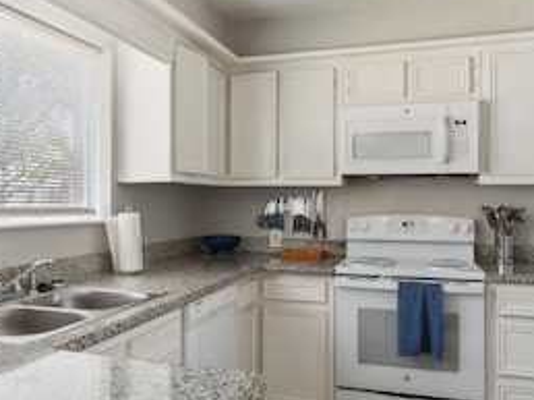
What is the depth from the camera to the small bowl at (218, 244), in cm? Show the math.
Opposite edges: (200, 242), (241, 239)
Actual size parallel to the image plane ~ 26.9 cm
Apparent size = sqrt((241 - 200)**2 + (242 - 239)**2) = 41 px
Focal length ~ 540 px
Distance = focal length * actual size / apparent size = 540 * 26.9 / 41 = 354.3 cm
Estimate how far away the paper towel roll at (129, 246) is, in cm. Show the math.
Opposite edges: (127, 211), (132, 273)
Actual size parallel to the image plane ~ 30.9 cm
Apparent size = sqrt((132 - 127)**2 + (273 - 211)**2) = 62 px
Distance = focal length * actual size / apparent size = 540 * 30.9 / 62 = 269.1 cm
